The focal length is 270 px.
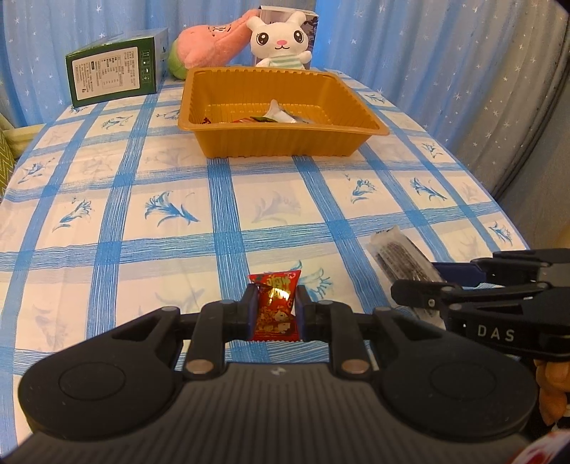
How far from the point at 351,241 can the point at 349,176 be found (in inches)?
4.54

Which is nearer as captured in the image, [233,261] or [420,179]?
[233,261]

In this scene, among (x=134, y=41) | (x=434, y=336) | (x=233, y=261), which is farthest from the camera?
(x=134, y=41)

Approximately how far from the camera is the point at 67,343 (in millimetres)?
151

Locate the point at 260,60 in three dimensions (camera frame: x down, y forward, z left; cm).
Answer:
(-36.3, 50.1, 3.8)

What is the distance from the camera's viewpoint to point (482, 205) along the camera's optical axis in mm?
355

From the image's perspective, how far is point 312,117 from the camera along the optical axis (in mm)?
441

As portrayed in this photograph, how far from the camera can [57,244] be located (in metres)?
0.209

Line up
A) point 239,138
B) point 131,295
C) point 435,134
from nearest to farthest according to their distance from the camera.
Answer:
point 131,295 < point 239,138 < point 435,134

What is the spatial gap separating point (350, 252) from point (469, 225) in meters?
0.217

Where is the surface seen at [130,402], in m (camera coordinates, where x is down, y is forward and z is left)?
(0.039, 0.042, 0.032)

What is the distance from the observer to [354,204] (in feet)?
1.013

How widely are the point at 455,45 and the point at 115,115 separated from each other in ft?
3.531

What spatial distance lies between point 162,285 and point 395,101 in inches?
36.77

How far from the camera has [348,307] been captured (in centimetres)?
9.6

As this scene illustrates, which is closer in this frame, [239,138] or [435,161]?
[239,138]

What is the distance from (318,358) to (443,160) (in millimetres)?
446

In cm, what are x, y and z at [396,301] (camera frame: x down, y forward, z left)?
(5.5, 17.6, -8.7)

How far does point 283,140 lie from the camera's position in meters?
0.322

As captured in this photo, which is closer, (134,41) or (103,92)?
(134,41)

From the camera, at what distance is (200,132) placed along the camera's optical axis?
28.1cm

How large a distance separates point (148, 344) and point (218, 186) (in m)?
0.247

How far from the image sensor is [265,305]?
5.69 inches
